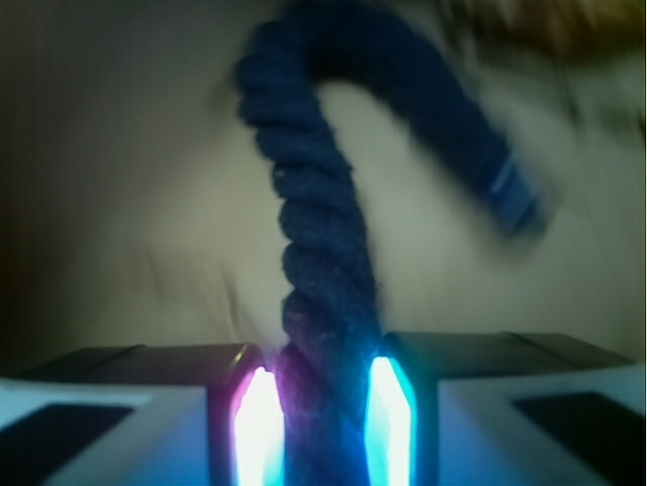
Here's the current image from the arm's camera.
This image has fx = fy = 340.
camera range to the surface at <639, 151>: 6.8 cm
depth of the surface at <601, 181>: 7.0 cm
sensor-to-surface at <582, 147> distance: 7.3 cm
the surface at <625, 176> depth from viewpoint: 6.8 cm
the surface at <620, 274> depth: 6.4 cm
the surface at <620, 274> distance from the surface at <574, 232>: 1.3 cm
